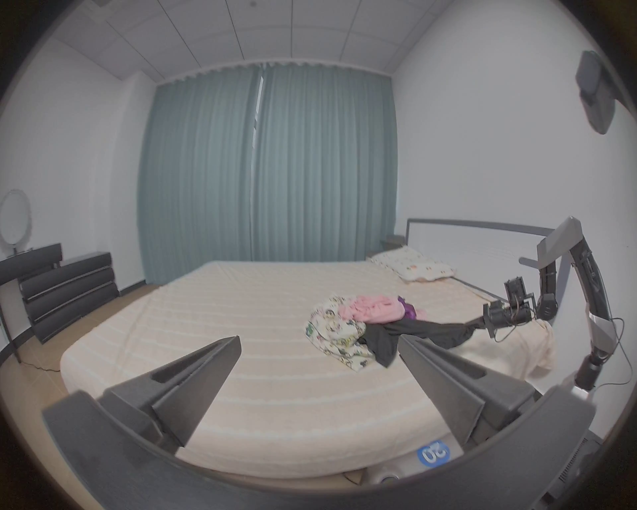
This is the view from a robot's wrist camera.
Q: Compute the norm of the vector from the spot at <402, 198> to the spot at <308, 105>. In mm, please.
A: It comes to 1549 mm.
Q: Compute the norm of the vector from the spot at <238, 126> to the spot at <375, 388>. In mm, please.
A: It comes to 2411 mm.
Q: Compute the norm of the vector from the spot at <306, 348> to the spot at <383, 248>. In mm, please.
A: It comes to 1828 mm.
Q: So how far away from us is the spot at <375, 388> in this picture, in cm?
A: I'd estimate 34.7 cm.
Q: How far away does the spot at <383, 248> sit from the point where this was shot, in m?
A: Somewhere near 2.073 m.
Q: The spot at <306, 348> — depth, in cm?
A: I'd estimate 50.2 cm.
